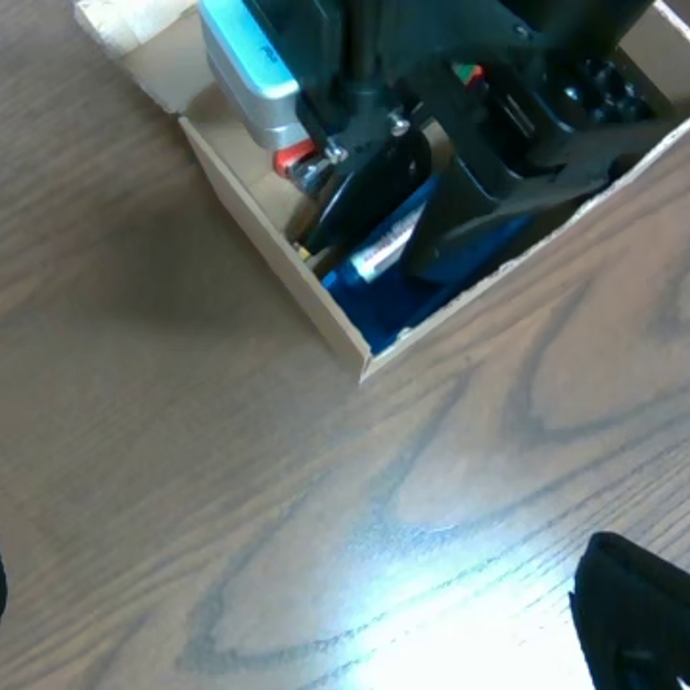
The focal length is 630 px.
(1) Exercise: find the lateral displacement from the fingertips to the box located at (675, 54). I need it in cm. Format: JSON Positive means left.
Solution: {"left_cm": -16.7}
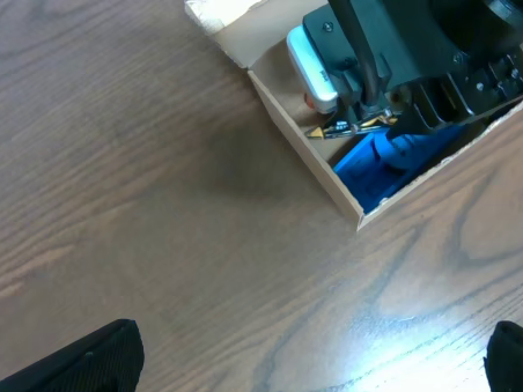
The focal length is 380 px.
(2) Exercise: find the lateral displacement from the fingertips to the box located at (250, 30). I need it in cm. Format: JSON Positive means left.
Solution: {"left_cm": 4.4}
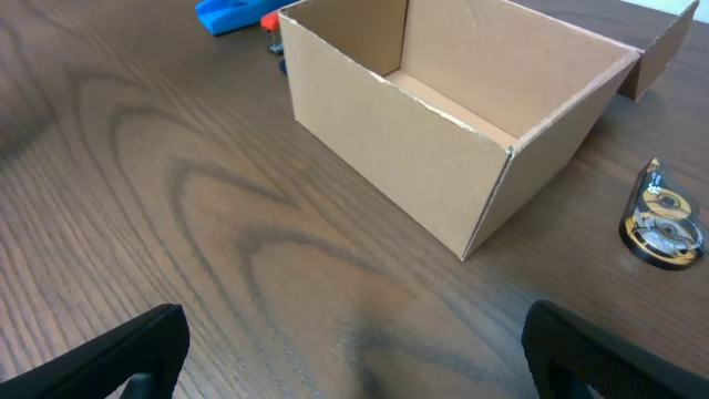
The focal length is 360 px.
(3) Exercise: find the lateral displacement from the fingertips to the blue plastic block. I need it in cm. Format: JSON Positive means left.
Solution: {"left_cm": 14.8}
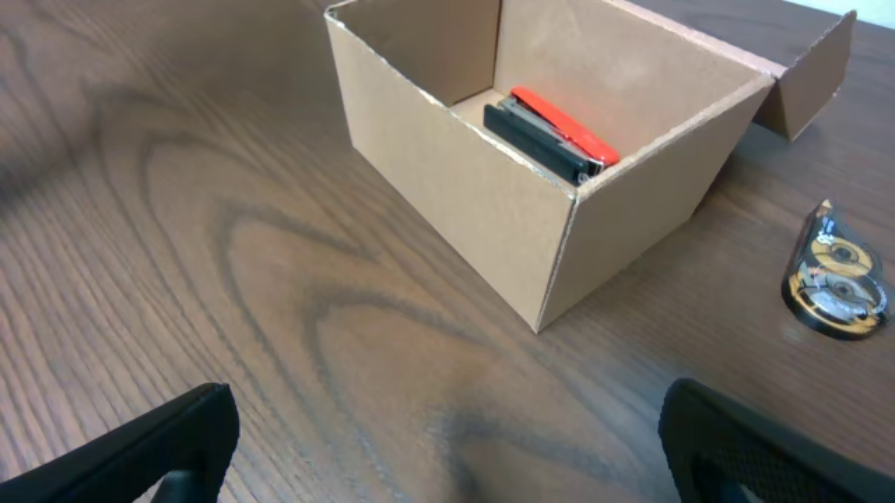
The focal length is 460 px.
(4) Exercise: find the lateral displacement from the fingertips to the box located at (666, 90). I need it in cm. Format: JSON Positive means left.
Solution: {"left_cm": -12.3}
